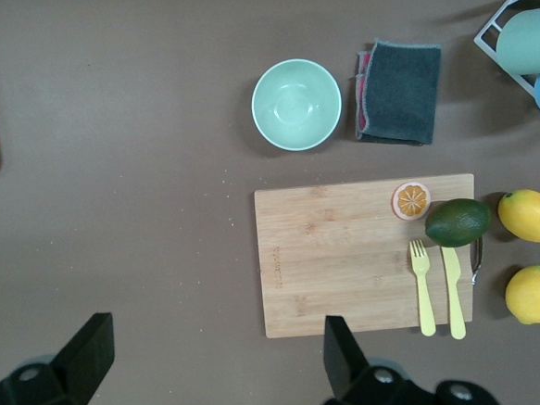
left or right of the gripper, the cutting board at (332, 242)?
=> right
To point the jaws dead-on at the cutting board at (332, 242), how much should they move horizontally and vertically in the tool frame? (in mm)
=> right: 146, down: 58
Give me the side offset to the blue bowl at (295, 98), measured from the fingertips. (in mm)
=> right: 85
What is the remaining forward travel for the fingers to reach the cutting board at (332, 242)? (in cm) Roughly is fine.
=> 37
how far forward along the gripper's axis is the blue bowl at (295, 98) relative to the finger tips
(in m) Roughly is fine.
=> 0.37
